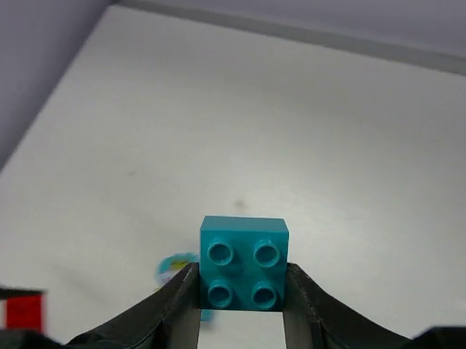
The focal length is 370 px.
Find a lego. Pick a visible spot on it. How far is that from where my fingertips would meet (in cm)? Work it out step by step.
Where the fingertips would meet: at (241, 270), depth ≈ 14.9 cm
Lego: at (243, 254), depth ≈ 12.7 cm
Forward = object depth - fingertip depth = 12.7 - 14.9 = -2.2 cm
Right of the fingertips ≈ 0.1 cm
Down from the fingertips ≈ -0.9 cm
Straight-line distance = √(forward² + right² + down²) = √((-2.2)² + 0.1² + (-0.9)²) = 2.4 cm
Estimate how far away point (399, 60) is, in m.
0.468
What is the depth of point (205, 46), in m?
0.592
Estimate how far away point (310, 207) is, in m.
0.442
